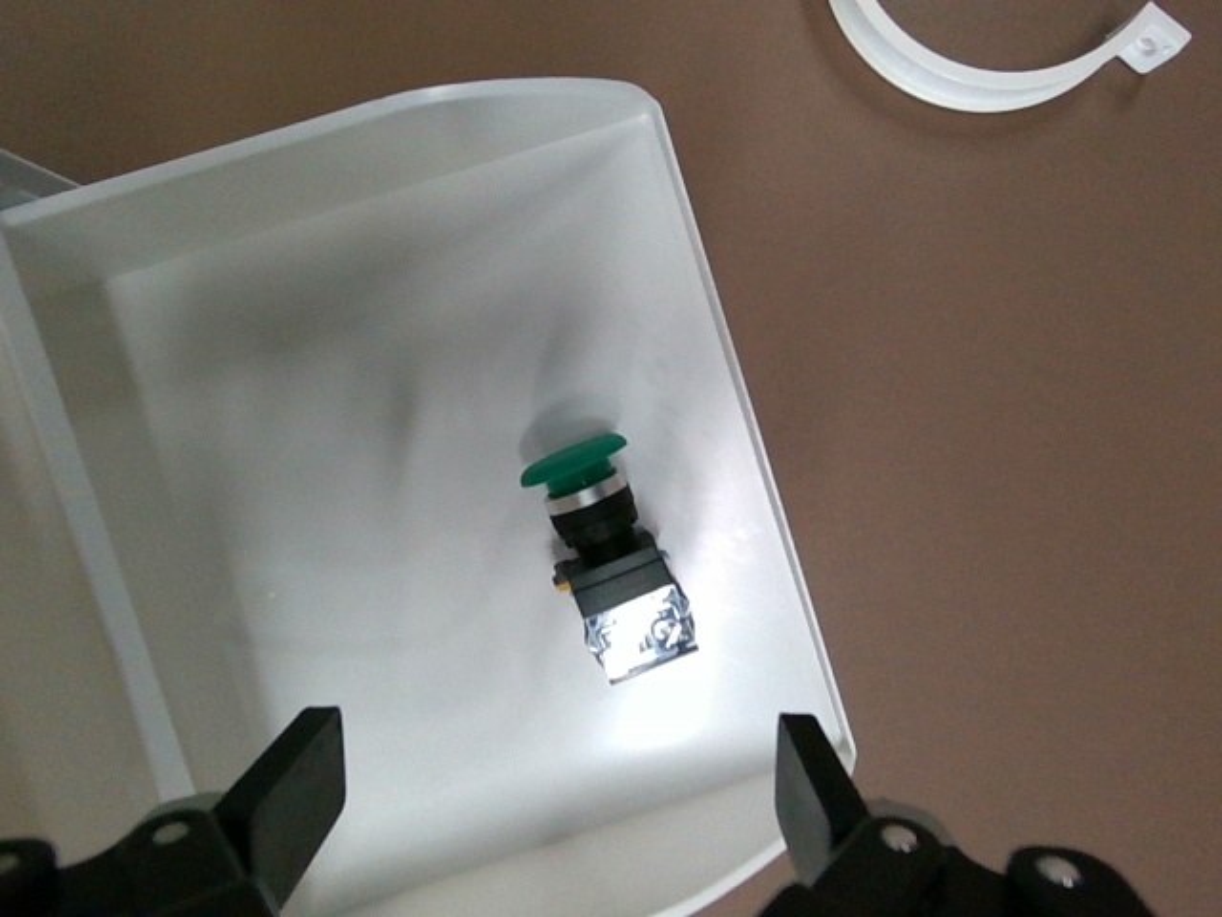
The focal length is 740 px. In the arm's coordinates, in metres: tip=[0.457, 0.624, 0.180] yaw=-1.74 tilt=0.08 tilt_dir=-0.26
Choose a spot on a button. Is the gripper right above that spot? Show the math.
Button: pixel (602, 545)
Where the gripper would land: (579, 631)
Offset right in the image ≈ 0.008 m
Offset up in the image ≈ 0.028 m
Image right, in the arm's axes = (cos(yaw), sin(yaw)) = (cos(-1.74), sin(-1.74)) = (-0.168, -0.986)
Image up, in the arm's axes = (-sin(yaw), cos(yaw)) = (0.986, -0.168)
Move = offset right × image right + offset up × image up = 0.008 × (-0.168, -0.986) + 0.028 × (0.986, -0.168) = (0.026, -0.013) m
Goal = tip + move = (0.457, 0.624) + (0.026, -0.013) = (0.483, 0.611) m
Distance to move = √(0.026² + (-0.013)²) = 0.029 m
Lined up (within 0.02 m)? 0.029 ≥ 0.02, so no
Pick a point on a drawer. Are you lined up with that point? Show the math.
Drawer: pixel (289, 383)
Where the gripper would land: (579, 631)
Offset right in the image ≈ -0.106 m
Offset up in the image ≈ 0.086 m
Image right, in the arm's axes = (cos(yaw), sin(yaw)) = (cos(-1.74), sin(-1.74)) = (-0.168, -0.986)
Image up, in the arm's axes = (-sin(yaw), cos(yaw)) = (0.986, -0.168)
Move = offset right × image right + offset up × image up = -0.106 × (-0.168, -0.986) + 0.086 × (0.986, -0.168) = (0.103, 0.090) m
Goal = tip + move = (0.457, 0.624) + (0.103, 0.090) = (0.560, 0.714) m
Distance to move = √(0.103² + 0.090²) = 0.137 m
Lined up (within 0.02 m)? 0.137 ≥ 0.02, so no
